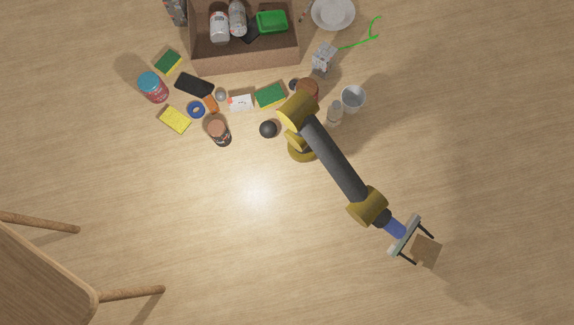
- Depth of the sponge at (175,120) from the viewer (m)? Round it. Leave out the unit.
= 1.4
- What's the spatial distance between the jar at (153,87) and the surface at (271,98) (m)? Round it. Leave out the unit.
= 0.4
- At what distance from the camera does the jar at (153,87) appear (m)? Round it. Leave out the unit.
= 1.4
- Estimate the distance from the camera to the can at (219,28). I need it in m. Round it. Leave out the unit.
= 1.4
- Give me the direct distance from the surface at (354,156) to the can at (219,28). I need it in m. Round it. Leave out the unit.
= 0.7
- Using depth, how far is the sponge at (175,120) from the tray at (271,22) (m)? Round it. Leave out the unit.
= 0.5
